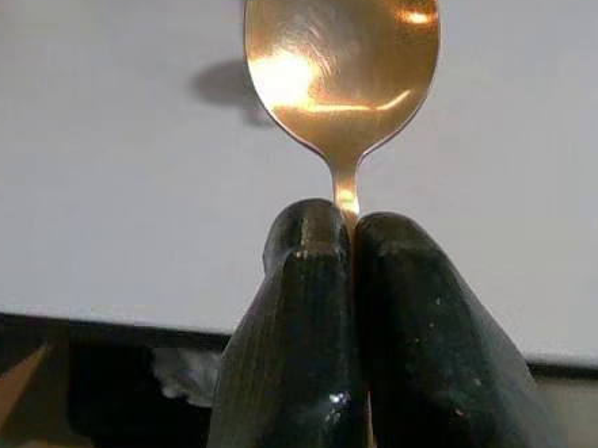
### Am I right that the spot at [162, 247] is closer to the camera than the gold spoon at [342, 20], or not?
No

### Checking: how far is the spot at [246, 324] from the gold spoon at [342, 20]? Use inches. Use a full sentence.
distance from the spot at [246, 324] to the gold spoon at [342, 20] is roughly 2.9 in

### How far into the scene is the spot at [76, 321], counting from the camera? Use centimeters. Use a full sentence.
The spot at [76, 321] appears at a camera distance of 23.2 cm.

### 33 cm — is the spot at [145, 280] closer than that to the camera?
Yes

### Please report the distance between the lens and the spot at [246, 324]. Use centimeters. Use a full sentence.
The z-distance from the camera to the spot at [246, 324] is 7.0 cm.

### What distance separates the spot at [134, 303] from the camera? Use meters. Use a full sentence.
From the lens, the spot at [134, 303] is about 0.234 m away.

